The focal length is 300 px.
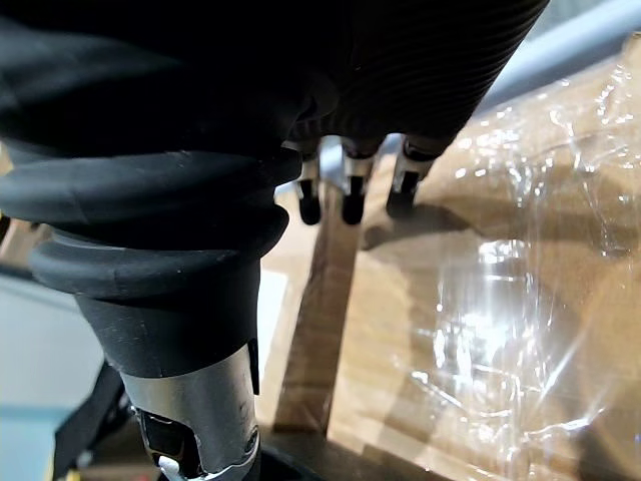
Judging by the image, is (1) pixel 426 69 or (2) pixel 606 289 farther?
(2) pixel 606 289

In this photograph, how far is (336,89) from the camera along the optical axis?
2.21 inches

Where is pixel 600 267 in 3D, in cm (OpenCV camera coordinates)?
(10.0, 0.4, 10.4)

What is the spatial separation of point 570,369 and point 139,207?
0.13 m

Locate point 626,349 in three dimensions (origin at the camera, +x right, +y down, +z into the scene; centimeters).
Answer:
(9.9, 3.0, 9.4)

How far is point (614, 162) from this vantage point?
0.11 metres

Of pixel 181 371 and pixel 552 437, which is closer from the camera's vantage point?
pixel 181 371

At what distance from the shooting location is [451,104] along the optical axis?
7.0 centimetres

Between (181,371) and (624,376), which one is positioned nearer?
(181,371)

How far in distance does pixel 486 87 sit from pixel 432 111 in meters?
0.01

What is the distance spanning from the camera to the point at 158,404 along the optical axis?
0.06m

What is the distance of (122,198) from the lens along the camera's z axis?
0.04m

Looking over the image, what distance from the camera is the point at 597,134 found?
115 mm

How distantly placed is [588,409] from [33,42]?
15.3cm

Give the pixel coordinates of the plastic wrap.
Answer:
(521, 301)

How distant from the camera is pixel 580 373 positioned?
0.10 metres

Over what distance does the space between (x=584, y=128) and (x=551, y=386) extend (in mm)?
100

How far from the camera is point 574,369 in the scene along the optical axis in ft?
0.33
